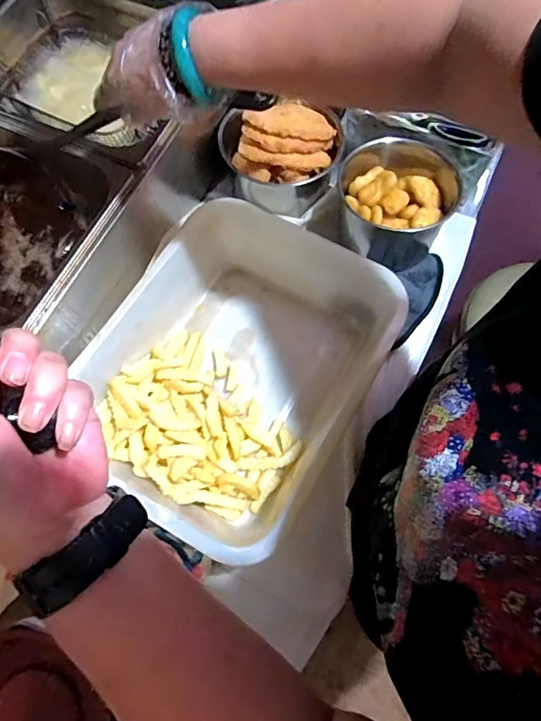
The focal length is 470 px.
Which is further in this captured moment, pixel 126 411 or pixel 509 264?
pixel 509 264

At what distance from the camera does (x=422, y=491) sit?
260 mm

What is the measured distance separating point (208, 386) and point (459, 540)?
418mm

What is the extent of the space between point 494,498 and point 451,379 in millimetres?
85

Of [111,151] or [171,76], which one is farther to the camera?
[111,151]

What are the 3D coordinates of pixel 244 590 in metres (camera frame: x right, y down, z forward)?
(-0.029, 0.253, 0.521)

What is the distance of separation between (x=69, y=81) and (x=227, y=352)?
463mm

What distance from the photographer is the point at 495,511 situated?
0.224m

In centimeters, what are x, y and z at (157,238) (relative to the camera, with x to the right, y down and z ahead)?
(-16.6, -18.0, 70.0)

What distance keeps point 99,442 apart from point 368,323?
422mm

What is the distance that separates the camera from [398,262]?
66.7cm

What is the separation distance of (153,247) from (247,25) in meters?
0.383

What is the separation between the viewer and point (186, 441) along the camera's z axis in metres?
0.535

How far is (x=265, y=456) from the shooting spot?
565 mm

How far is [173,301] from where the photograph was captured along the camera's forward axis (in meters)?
0.642

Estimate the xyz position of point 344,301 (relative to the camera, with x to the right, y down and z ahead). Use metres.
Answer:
(0.096, -0.077, 0.617)

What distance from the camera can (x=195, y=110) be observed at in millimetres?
403

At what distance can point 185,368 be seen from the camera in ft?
1.956

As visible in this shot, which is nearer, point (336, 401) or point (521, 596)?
point (521, 596)

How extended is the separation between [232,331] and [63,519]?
17.52 inches

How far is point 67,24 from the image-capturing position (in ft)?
2.349

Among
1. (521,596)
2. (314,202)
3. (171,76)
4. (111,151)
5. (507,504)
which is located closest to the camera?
(521,596)

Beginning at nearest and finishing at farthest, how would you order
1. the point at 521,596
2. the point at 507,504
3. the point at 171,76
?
the point at 521,596, the point at 507,504, the point at 171,76
